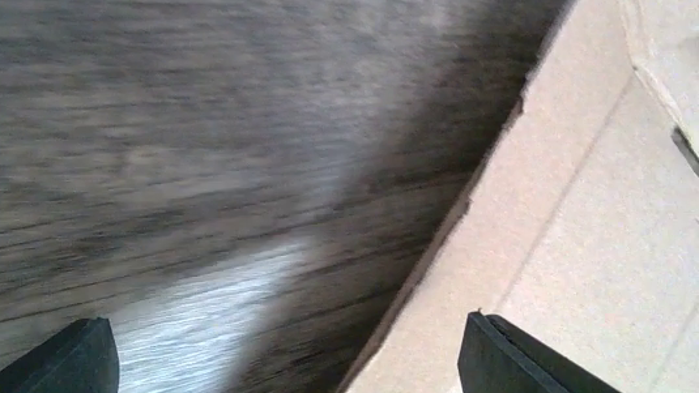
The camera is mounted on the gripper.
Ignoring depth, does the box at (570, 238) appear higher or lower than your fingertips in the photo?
higher
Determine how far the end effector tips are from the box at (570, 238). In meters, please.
0.099 meters
